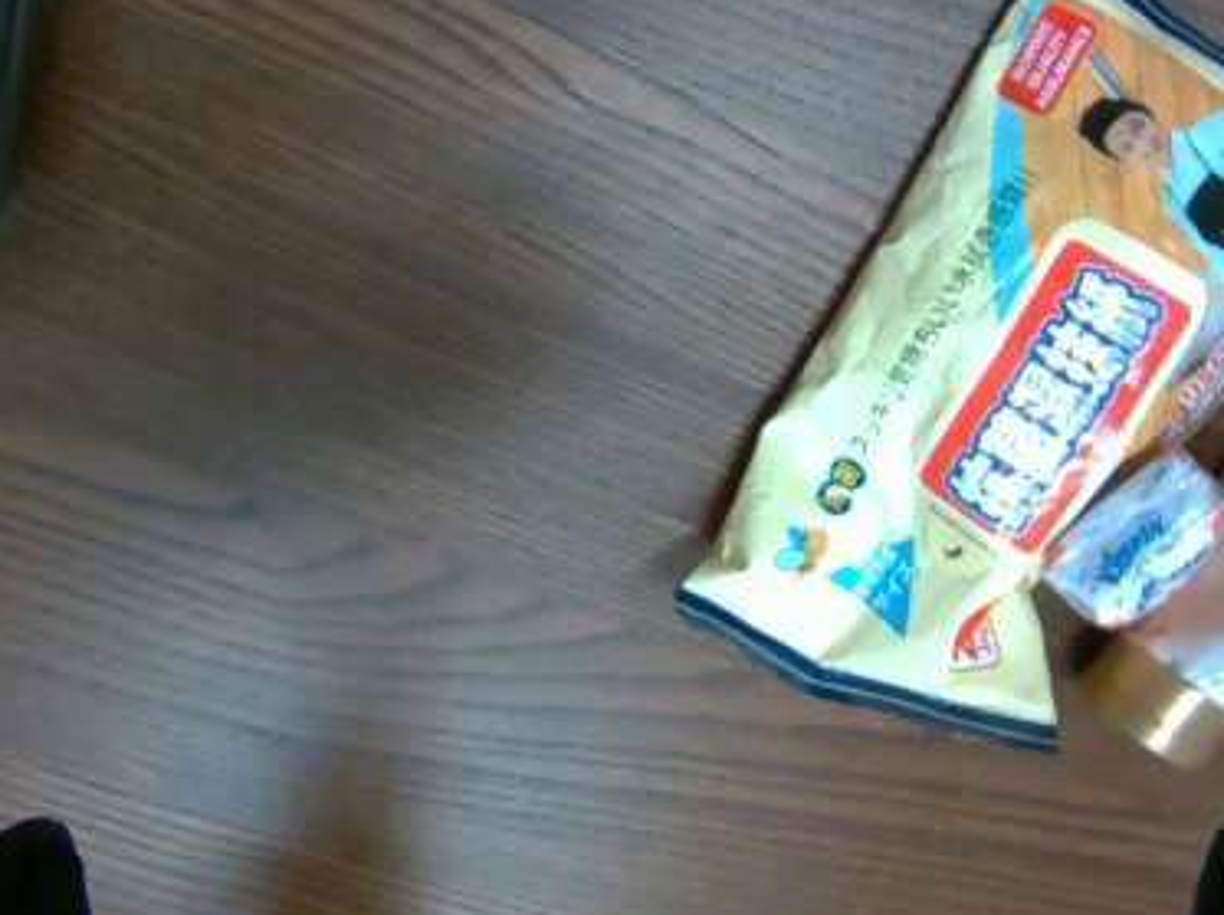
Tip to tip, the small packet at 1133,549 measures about 5.9 cm.
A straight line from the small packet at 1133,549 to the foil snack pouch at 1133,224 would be 10.2 cm long.
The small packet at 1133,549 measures 3.7 cm across.
